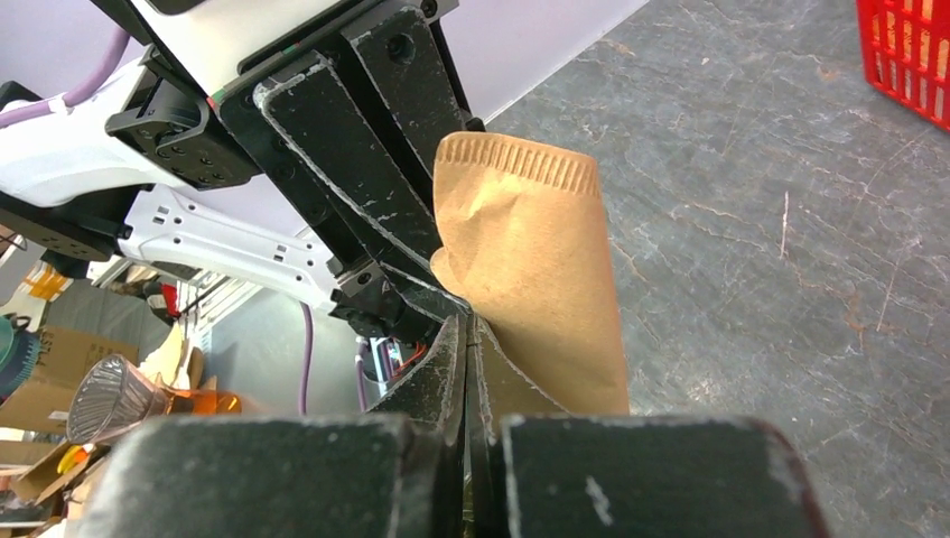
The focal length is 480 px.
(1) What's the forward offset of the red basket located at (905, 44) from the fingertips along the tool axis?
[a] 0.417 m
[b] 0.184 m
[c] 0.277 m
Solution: [c]
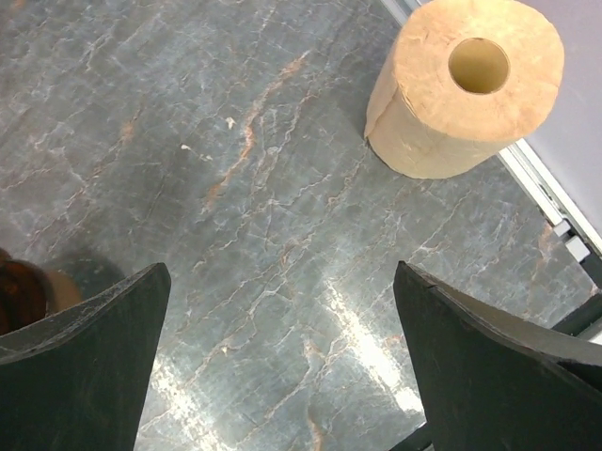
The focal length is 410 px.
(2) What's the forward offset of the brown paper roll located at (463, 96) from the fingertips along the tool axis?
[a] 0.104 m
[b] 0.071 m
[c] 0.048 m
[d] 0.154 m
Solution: [d]
